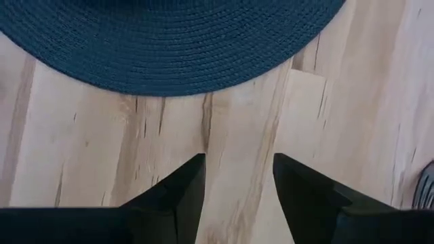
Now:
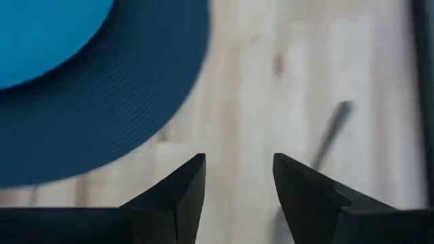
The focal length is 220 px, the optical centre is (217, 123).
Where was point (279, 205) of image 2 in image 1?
[422, 167]
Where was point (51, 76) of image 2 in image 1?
out of view
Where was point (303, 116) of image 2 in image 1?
out of view
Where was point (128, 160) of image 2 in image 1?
[257, 86]
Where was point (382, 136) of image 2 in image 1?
out of view
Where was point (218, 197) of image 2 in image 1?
[350, 144]
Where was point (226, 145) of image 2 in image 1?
[370, 85]
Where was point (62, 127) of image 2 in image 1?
[193, 38]
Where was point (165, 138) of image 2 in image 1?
[299, 67]
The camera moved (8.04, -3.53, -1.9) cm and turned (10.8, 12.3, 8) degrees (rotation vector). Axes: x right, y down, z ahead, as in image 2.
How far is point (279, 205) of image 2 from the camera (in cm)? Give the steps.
Same point in image 1: (422, 167)
Lens distortion: small
Corrected for the turn = (422, 167) rotated by (-10.8, -12.3, -8) degrees = (360, 178)
Shift in x = 360 - 279 = 81 px
Pixels from centre = 360 - 217 = 143 px
Depth = (focal length · move right - pixels from centre · move ahead) / shift = (220 · 8.04 - 143 · (-1.9)) / 81 = (1768.8 - (-271.7)) / 81 = 2040.5 / 81 = 25.2 cm
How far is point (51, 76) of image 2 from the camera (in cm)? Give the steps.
Same point in image 1: out of view, so can't triangulate
Depth by eye ≈ 21.6 cm
